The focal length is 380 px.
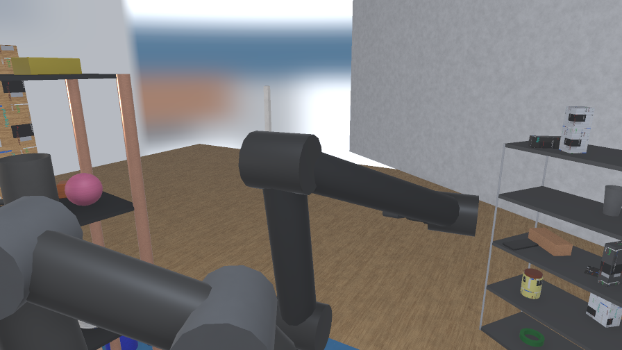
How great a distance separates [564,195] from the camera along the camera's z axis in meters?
1.795

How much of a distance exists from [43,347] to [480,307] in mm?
2270

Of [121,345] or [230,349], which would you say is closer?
[230,349]

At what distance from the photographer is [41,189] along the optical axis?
61.3cm

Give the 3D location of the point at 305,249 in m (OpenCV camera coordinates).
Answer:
(-0.009, 0.133, 0.687)

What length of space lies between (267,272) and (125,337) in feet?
5.522

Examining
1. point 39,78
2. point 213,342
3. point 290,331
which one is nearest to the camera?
point 213,342

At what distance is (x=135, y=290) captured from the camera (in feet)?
1.194

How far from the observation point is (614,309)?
1609 mm

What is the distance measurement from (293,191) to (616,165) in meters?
1.329

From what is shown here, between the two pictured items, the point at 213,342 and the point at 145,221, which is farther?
the point at 145,221

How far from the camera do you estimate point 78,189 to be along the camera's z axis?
63.9 cm

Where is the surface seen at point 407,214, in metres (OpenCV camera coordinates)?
(0.203, 0.084, 0.812)

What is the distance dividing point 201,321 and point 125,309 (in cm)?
8.1

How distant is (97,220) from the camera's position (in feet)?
2.024

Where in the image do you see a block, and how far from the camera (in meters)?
(46, 66), 0.546 meters

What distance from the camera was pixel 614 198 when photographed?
1.519 meters

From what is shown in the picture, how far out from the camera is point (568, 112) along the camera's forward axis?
60.93 inches

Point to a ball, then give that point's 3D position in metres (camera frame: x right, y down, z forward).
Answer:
[83,189], at (-0.380, 0.024, 0.642)
